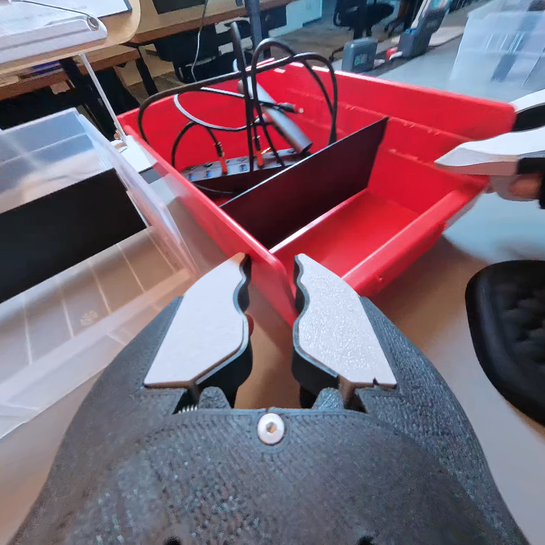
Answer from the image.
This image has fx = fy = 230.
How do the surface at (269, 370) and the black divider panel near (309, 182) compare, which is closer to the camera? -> The surface at (269, 370).
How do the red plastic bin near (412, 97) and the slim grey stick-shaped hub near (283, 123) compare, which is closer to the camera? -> The red plastic bin.
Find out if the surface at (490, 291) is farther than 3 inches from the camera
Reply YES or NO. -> YES.
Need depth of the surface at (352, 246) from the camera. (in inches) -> 9.0 inches.
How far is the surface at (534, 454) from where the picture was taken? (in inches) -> 5.1 inches.
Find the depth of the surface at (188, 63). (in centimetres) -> 174.0 centimetres.
